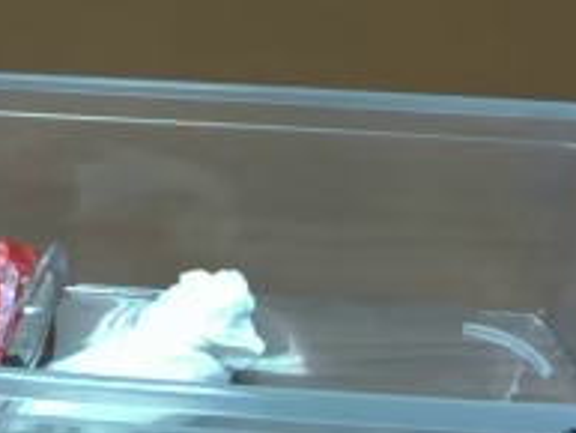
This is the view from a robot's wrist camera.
<question>Please tell me the depth of the spot at (165, 234) as seen from the camera. Measure in inches. Format: JSON</question>
<answer>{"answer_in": 17.0}</answer>
<question>How far is the spot at (213, 288) from where the picture was taken in inches? Format: JSON</question>
<answer>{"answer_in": 15.3}</answer>
<question>Please tell me the depth of the spot at (261, 324) as seen from the camera. Measure in inches. Format: JSON</question>
<answer>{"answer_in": 16.9}</answer>
<question>I need to know which of the spot at (404, 249) and the spot at (25, 249) is farther from the camera. Format: JSON</question>
<answer>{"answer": "spot at (404, 249)"}</answer>
<question>Which one's nearer, the spot at (234, 374) or the spot at (317, 16)? Format: JSON</question>
<answer>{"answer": "spot at (234, 374)"}</answer>
